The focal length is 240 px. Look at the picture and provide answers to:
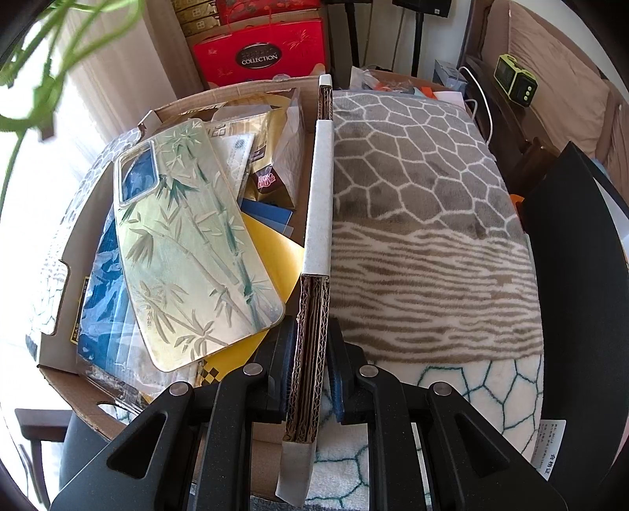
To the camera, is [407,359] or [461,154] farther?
[461,154]

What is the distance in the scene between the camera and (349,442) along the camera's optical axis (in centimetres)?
10.1

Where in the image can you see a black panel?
(577, 275)

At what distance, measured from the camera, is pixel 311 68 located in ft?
1.510

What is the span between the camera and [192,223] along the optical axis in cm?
11.5

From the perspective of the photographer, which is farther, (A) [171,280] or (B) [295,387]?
(A) [171,280]

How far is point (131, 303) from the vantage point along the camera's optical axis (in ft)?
0.344

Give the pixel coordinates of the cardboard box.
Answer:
(58, 377)

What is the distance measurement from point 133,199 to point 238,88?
0.126 meters

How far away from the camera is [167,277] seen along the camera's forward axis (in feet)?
0.354

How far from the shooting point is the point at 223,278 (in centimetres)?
10.9

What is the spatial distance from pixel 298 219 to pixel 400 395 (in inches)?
4.81

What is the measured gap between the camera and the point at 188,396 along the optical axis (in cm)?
6.2

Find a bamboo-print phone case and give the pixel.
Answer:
[188, 252]

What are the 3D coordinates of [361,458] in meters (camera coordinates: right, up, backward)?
(0.028, -0.106, -0.095)

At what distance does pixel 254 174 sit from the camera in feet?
0.435

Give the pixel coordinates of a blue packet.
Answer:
(102, 314)

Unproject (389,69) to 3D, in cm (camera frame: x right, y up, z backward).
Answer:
(32.4, 77.0, -70.7)

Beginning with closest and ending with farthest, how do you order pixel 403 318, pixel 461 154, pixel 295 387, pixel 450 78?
pixel 295 387, pixel 403 318, pixel 461 154, pixel 450 78

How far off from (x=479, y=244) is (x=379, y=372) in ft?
0.428

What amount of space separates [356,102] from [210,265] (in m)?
0.241
